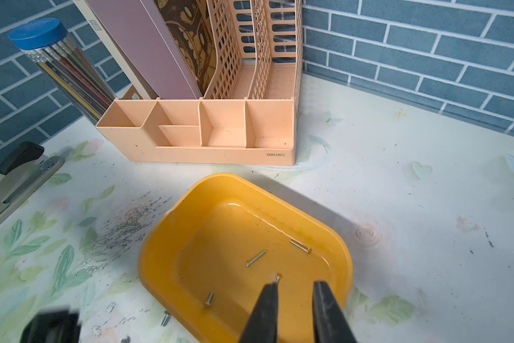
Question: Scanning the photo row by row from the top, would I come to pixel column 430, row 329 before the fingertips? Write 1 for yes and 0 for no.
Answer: 0.

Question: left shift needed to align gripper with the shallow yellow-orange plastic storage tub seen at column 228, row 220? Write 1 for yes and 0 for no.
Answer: 1

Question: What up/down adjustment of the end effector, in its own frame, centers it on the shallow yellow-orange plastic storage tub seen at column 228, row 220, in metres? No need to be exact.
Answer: Down by 0.16 m.

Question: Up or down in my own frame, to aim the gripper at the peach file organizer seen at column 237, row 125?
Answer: Down.

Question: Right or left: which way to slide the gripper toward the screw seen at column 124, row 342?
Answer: Left.

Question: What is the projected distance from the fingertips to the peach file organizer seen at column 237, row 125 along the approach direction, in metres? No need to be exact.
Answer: Approximately 0.36 m.

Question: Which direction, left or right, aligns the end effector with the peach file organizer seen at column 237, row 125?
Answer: Left.

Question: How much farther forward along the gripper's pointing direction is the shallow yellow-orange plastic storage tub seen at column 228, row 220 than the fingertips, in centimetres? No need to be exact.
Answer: Approximately 23 cm.

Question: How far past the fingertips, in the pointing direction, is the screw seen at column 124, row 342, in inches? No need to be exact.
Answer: Approximately 4 in.

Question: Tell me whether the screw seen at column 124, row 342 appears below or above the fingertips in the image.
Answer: Below.

